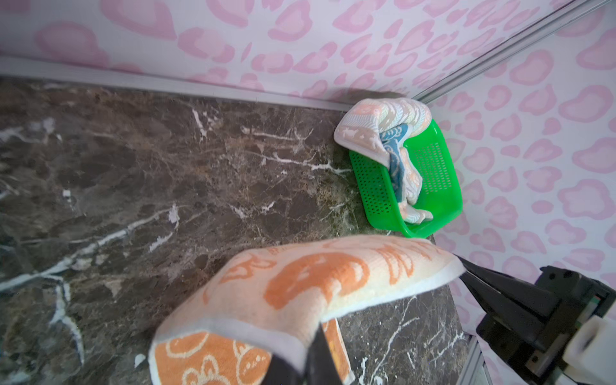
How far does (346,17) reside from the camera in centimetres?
31.9

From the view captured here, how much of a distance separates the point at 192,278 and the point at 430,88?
766 mm

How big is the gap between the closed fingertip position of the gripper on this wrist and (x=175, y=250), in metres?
0.224

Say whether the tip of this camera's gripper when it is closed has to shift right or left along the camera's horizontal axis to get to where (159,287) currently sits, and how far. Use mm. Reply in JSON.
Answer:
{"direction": "left", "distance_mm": 156}

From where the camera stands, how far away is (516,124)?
1.814 feet

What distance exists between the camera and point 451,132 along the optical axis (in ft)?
2.165

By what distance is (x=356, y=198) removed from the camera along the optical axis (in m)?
0.487

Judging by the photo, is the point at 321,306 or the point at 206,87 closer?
the point at 321,306

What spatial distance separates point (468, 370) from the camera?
60.6cm

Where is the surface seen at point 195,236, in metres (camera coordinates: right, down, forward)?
(-0.133, 0.054, 0.276)

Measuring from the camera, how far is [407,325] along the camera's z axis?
49.1cm

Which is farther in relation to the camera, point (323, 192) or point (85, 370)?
point (323, 192)

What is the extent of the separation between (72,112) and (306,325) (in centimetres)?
31.9

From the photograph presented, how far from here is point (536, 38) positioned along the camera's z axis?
1.624 ft

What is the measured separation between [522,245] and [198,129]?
2.708ft

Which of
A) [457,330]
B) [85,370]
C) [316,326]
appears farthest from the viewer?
[457,330]

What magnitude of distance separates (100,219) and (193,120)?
15.9 centimetres

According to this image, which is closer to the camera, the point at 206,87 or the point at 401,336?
the point at 206,87

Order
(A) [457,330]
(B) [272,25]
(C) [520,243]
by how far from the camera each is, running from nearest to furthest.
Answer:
(B) [272,25], (C) [520,243], (A) [457,330]

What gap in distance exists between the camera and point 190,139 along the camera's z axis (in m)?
0.301

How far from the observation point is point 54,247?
0.667ft

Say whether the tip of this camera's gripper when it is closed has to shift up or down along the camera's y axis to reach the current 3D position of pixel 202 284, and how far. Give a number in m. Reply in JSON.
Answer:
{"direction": "down", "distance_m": 0.056}

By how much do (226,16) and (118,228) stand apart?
261mm

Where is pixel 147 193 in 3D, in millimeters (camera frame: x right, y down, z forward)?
(-181, 2, 257)

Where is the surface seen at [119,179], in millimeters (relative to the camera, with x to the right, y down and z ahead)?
(-203, -13, 244)

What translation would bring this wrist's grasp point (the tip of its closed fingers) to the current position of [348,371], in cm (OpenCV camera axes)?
(8.4, 23.2, 26.9)

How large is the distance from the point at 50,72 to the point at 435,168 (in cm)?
79.5
